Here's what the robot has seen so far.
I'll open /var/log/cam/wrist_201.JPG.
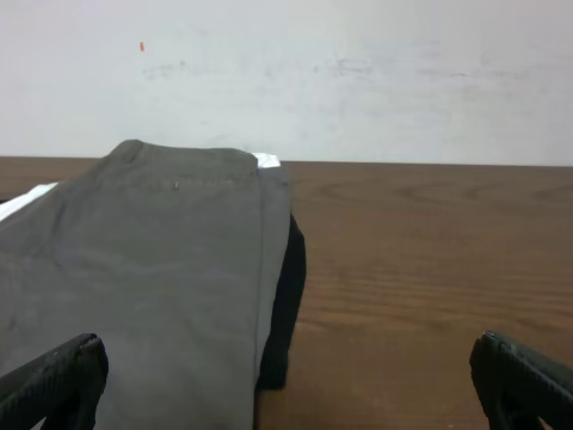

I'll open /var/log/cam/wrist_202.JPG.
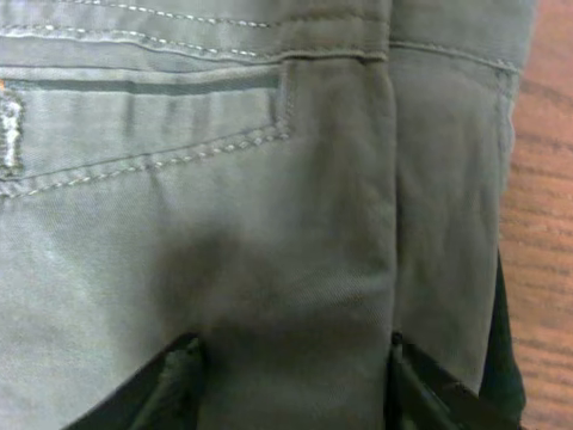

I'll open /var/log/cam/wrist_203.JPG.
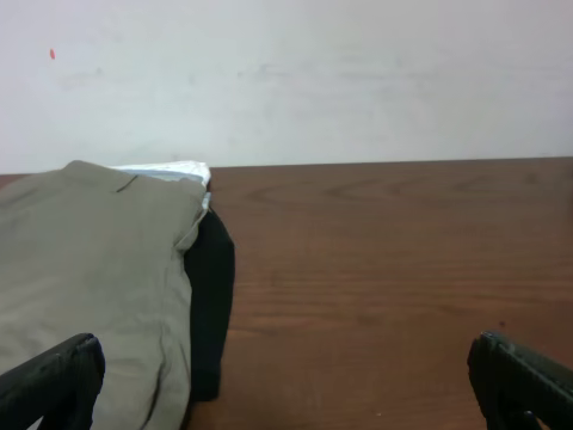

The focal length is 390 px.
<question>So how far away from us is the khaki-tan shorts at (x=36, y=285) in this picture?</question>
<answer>The estimated depth of the khaki-tan shorts at (x=36, y=285) from the camera is 33.0 centimetres.</answer>
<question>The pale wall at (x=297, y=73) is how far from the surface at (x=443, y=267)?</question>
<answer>The Euclidean distance from the surface at (x=443, y=267) to the pale wall at (x=297, y=73) measures 33.9 centimetres.</answer>
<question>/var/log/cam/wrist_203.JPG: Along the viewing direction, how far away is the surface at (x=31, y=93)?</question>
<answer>The surface at (x=31, y=93) appears at a camera distance of 52.4 centimetres.</answer>
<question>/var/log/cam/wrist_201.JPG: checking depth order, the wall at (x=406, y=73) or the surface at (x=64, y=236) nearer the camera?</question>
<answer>The wall at (x=406, y=73) and the surface at (x=64, y=236) differ in depth, and the closer of them is the surface at (x=64, y=236).</answer>
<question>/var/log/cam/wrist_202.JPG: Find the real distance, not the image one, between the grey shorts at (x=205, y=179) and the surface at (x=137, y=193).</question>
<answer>From the grey shorts at (x=205, y=179) to the surface at (x=137, y=193) it is 1.6 centimetres.</answer>
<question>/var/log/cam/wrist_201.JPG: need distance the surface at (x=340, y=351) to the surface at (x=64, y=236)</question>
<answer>The distance of the surface at (x=340, y=351) from the surface at (x=64, y=236) is about 27.9 centimetres.</answer>
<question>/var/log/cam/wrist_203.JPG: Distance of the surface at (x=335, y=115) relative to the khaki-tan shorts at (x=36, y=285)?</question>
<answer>The Euclidean distance from the khaki-tan shorts at (x=36, y=285) to the surface at (x=335, y=115) measures 45.4 centimetres.</answer>
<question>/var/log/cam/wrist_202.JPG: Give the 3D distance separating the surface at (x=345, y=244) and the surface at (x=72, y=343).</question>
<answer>The Euclidean distance from the surface at (x=345, y=244) to the surface at (x=72, y=343) measures 6.8 centimetres.</answer>
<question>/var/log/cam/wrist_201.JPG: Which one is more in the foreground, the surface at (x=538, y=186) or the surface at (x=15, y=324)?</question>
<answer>When the surface at (x=538, y=186) and the surface at (x=15, y=324) are compared by distance to the camera, the closer is the surface at (x=15, y=324).</answer>
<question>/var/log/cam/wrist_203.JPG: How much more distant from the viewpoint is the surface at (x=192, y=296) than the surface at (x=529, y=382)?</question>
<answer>Along the optical axis, the surface at (x=192, y=296) is offset behind the surface at (x=529, y=382) by 26.2 centimetres.</answer>
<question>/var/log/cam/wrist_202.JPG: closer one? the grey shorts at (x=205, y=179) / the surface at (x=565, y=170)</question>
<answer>Between the grey shorts at (x=205, y=179) and the surface at (x=565, y=170), the one that comes first in depth is the grey shorts at (x=205, y=179).</answer>
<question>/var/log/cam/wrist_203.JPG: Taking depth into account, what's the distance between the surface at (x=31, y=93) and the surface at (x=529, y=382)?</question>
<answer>The segment joining the surface at (x=31, y=93) and the surface at (x=529, y=382) has a length of 62.9 centimetres.</answer>
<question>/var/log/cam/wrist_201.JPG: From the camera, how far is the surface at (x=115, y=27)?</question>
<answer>The camera sees the surface at (x=115, y=27) at a depth of 52.5 centimetres.</answer>
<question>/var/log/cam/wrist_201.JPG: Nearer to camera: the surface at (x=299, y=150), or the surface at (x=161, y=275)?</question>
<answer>Of the surface at (x=299, y=150) and the surface at (x=161, y=275), nearest the camera position is the surface at (x=161, y=275).</answer>
